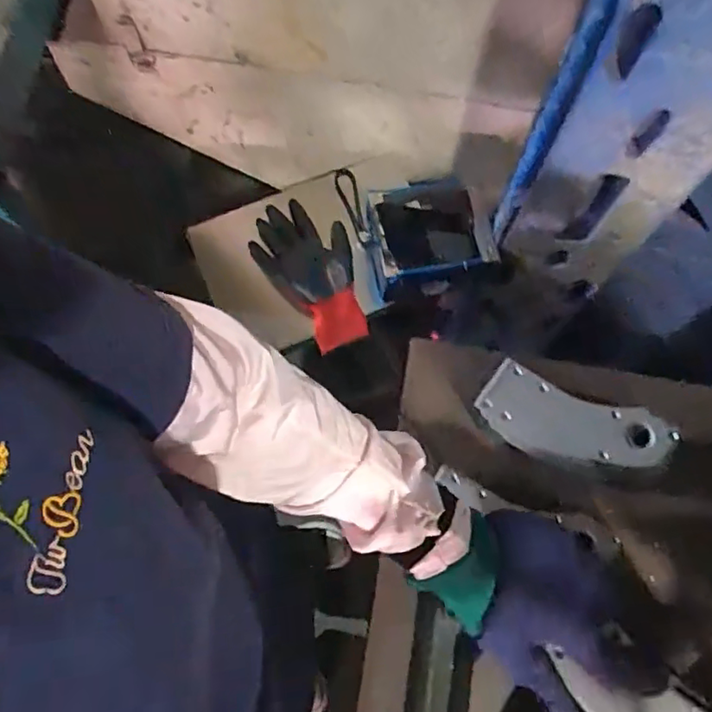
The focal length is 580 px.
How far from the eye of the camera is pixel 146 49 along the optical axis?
0.763m

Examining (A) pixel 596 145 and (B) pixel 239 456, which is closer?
(B) pixel 239 456

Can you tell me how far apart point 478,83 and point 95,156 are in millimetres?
612

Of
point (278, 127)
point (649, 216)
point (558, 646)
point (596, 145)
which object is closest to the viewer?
point (558, 646)

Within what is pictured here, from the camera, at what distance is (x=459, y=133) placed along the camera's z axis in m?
0.823

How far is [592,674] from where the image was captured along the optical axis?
0.419 metres

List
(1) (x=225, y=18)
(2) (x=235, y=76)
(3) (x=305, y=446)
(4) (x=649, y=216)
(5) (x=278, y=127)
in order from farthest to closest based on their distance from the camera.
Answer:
(5) (x=278, y=127)
(2) (x=235, y=76)
(1) (x=225, y=18)
(4) (x=649, y=216)
(3) (x=305, y=446)

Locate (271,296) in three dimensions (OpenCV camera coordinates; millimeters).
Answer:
(-116, -81, 802)

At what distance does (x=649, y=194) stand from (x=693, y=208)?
0.748 ft

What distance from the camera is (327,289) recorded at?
31.05 inches

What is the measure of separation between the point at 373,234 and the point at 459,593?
510 millimetres

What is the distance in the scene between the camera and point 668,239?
824mm

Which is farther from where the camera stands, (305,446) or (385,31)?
(385,31)

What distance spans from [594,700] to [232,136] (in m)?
0.833

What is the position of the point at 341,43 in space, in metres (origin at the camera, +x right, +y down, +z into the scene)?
(-0.017, -0.377, 0.706)

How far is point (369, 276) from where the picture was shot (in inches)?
31.80

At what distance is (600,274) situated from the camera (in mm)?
755

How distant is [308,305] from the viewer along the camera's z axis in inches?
31.19

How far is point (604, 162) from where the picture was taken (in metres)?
0.563

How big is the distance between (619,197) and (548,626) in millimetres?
425

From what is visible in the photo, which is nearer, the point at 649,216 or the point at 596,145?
the point at 596,145

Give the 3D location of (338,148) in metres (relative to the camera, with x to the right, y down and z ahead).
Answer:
(-0.027, -0.314, 0.883)

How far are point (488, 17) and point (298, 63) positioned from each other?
0.802ft
